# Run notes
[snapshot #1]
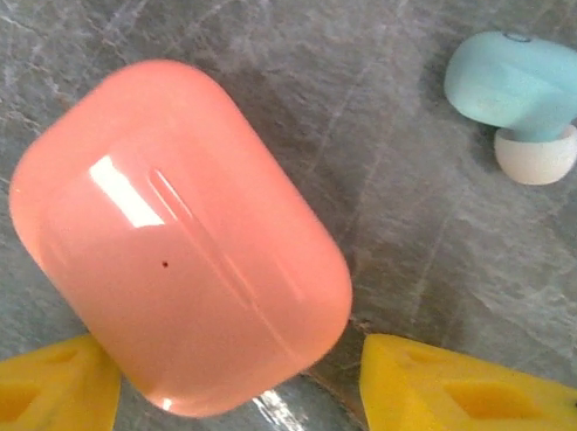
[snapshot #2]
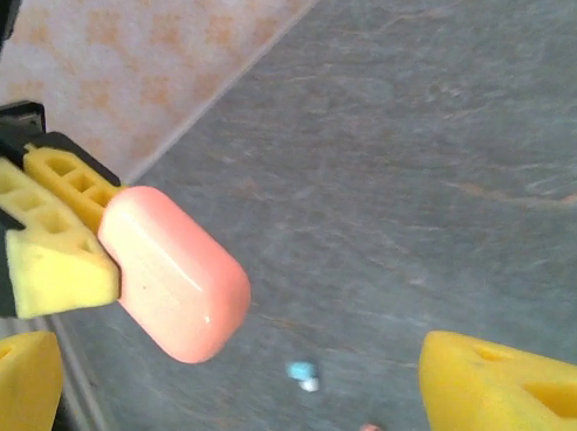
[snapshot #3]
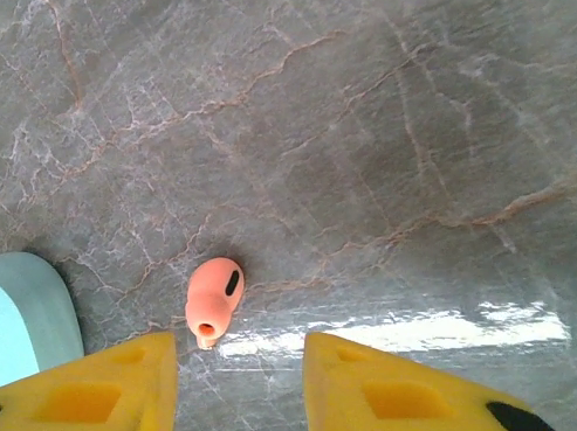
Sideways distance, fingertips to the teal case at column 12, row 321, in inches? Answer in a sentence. The side offset from the fingertips to the teal case at column 12, row 321 works out to 2.8 inches to the left.
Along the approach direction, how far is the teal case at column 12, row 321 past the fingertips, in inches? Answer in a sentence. The teal case at column 12, row 321 lies ahead of the gripper tips, along the gripper axis, by 1.6 inches.
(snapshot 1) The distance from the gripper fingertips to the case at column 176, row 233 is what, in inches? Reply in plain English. Straight-line range from the fingertips to the case at column 176, row 233: 1.4 inches.
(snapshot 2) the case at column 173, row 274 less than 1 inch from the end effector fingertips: No.
